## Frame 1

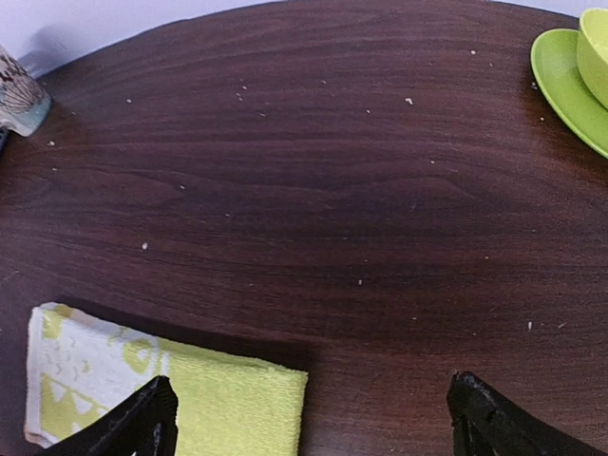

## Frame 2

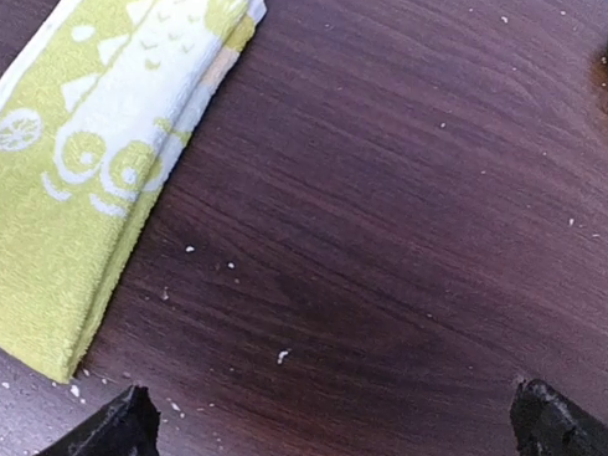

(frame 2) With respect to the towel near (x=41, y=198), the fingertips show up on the right side of the frame.
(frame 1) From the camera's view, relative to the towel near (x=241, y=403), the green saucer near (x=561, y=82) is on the right.
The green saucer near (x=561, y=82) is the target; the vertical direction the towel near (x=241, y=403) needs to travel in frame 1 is up.
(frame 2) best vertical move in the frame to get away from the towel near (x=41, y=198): down
